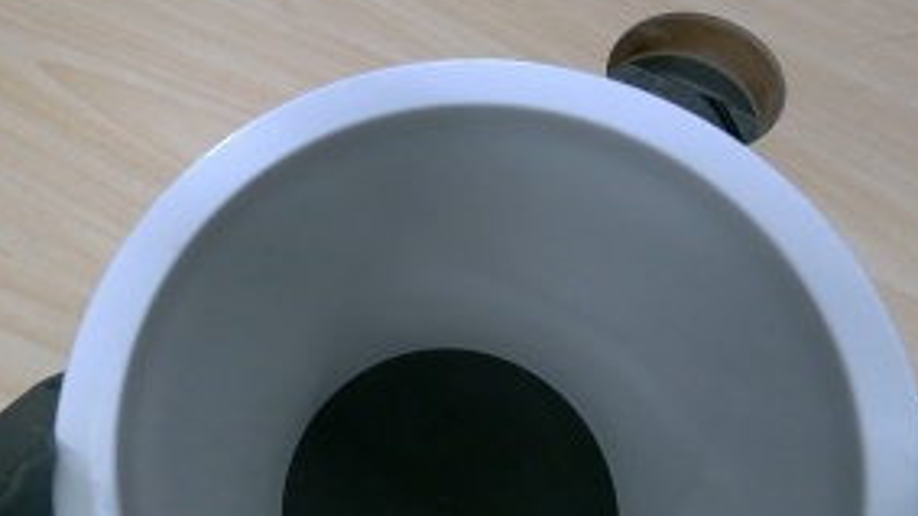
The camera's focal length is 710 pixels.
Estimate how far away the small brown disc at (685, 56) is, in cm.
20.6
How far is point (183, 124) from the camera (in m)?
0.201
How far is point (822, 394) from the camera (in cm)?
7.4
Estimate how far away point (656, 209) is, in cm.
8.4
